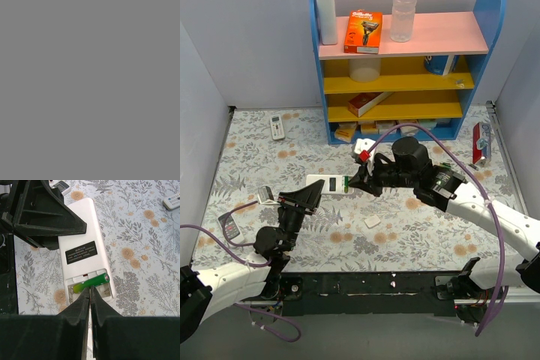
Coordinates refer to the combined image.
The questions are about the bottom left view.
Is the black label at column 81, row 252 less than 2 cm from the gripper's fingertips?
no
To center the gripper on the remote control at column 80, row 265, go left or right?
left
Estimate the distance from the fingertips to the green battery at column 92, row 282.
about 0.8 cm
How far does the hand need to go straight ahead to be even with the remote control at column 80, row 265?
about 2.6 cm
